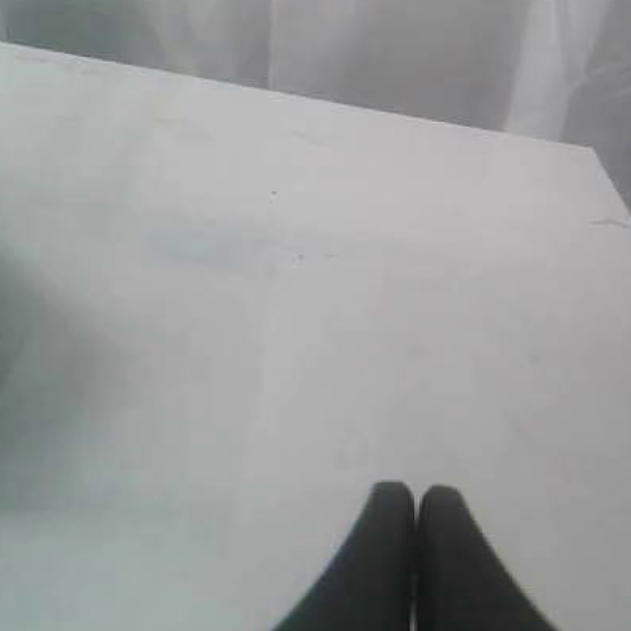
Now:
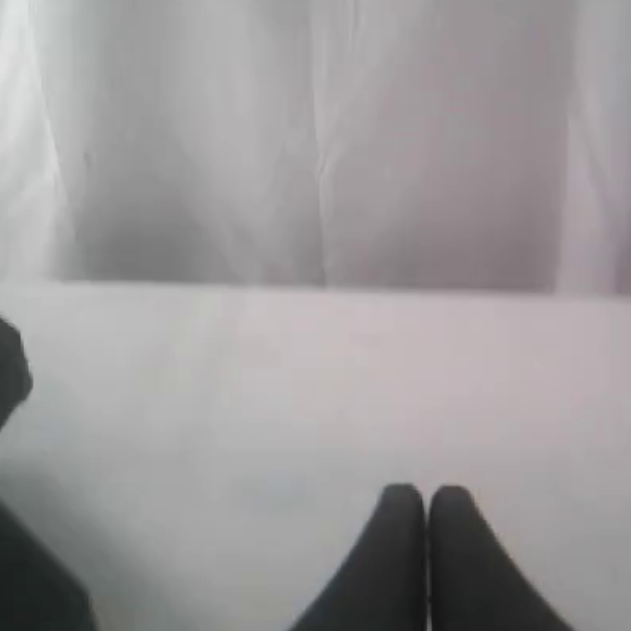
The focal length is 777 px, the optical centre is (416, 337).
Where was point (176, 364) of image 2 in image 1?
[97, 125]
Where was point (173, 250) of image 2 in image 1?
[102, 28]
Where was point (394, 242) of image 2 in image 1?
[345, 55]
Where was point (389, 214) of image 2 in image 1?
[343, 21]
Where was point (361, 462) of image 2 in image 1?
[292, 232]
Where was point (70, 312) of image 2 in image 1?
out of view
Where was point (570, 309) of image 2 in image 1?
[517, 145]
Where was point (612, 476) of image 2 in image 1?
[546, 277]
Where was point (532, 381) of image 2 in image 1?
[474, 195]
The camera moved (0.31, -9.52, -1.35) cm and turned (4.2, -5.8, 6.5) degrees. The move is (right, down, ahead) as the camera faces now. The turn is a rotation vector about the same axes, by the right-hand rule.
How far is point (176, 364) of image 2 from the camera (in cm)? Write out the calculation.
Match in image 1: (97, 125)
Lens distortion: small
Without the rotation = (97, 125) rotated by (-4.2, 5.8, -6.5) degrees = (172, 222)
Shift in y = 222 - 364 = -142 px
Pixels from centre = 222 - 337 = -115 px
Depth = (focal length × move down - pixels from centre × move ahead) / shift = (777 × (-9.52) - (-115) × (-1.35)) / (-142) = (-7397.04 - 155.25) / (-142) = -7552.29 / (-142) = 53.2 cm
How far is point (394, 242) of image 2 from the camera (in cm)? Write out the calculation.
Match in image 1: (345, 55)
Lens distortion: small
Without the rotation = (345, 55) rotated by (-4.2, 5.8, -6.5) degrees = (397, 124)
Shift in y = 124 - 242 = -118 px
Pixels from centre = 124 - 337 = -213 px
Depth = (focal length × move down - pixels from centre × move ahead) / shift = (777 × (-9.52) - (-213) × (-1.35)) / (-118) = (-7397.04 - 287.55) / (-118) = -7684.59 / (-118) = 65.1 cm
